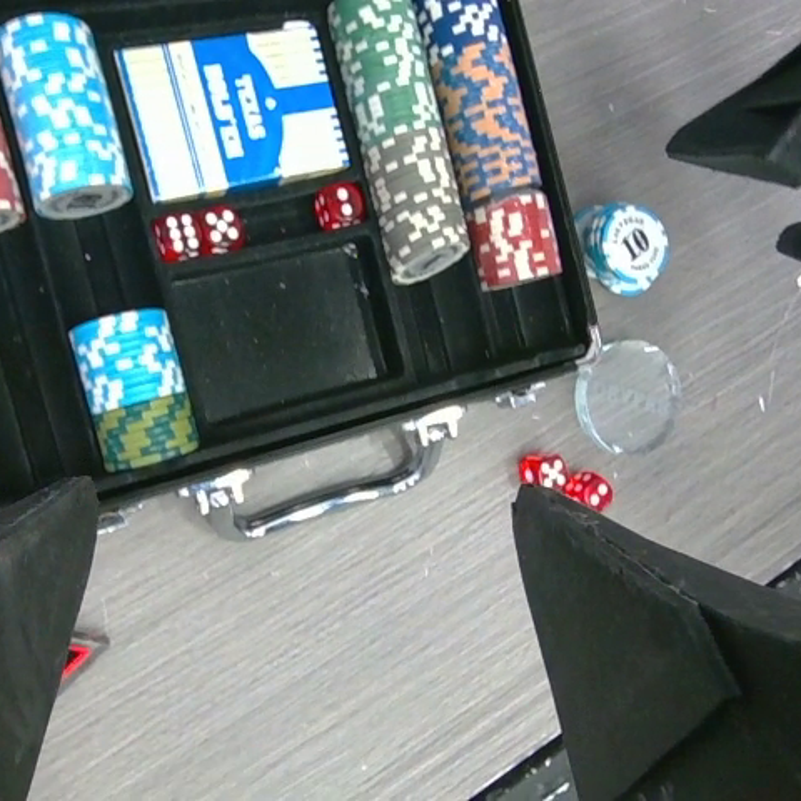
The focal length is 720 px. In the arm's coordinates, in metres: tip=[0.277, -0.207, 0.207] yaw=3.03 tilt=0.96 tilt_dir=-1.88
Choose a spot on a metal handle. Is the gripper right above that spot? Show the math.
Metal handle: pixel (326, 494)
Going straight down, the gripper lands at: (202, 469)
Gap right in the image ≈ 0.064 m
Gap up in the image ≈ -0.014 m
Image right, in the arm's axes = (cos(yaw), sin(yaw)) = (cos(3.03), sin(3.03)) = (-0.994, 0.111)
Image up, in the arm's axes = (-sin(yaw), cos(yaw)) = (-0.111, -0.994)
Move = gap right × image right + gap up × image up = 0.064 × (-0.994, 0.111) + (-0.014) × (-0.111, -0.994) = (-0.062, 0.021) m
New position = tip + move = (0.277, -0.207) + (-0.062, 0.021) = (0.215, -0.186) m
Distance to move = √((-0.062)² + 0.021²) = 0.065 m
Lined up (within 0.02 m)? 0.065 ≥ 0.02, so no
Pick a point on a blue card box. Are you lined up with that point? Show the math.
Blue card box: pixel (234, 109)
Going straight down, the gripper lands at: (202, 469)
Gap right in the image ≈ 0.013 m
Gap up in the image ≈ 0.155 m
Image right, in the arm's axes = (cos(yaw), sin(yaw)) = (cos(3.03), sin(3.03)) = (-0.994, 0.111)
Image up, in the arm's axes = (-sin(yaw), cos(yaw)) = (-0.111, -0.994)
Move = gap right × image right + gap up × image up = 0.013 × (-0.994, 0.111) + 0.155 × (-0.111, -0.994) = (-0.030, -0.153) m
New position = tip + move = (0.277, -0.207) + (-0.030, -0.153) = (0.247, -0.360) m
Distance to move = √((-0.030)² + (-0.153)²) = 0.156 m
Lined up (within 0.02 m)? 0.156 ≥ 0.02, so no
